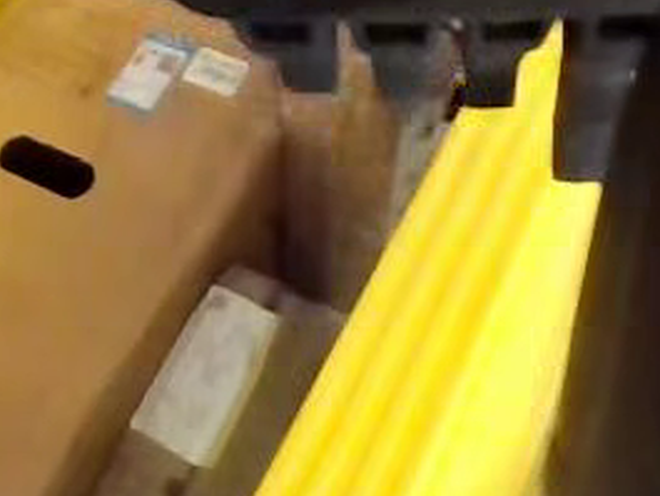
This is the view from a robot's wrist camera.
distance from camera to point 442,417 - 22.7 centimeters.
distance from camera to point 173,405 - 41.4 centimeters.
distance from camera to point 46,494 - 41.4 centimeters.
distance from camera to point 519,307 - 23.6 centimeters.
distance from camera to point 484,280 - 23.5 centimeters.
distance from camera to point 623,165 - 5.7 centimeters.
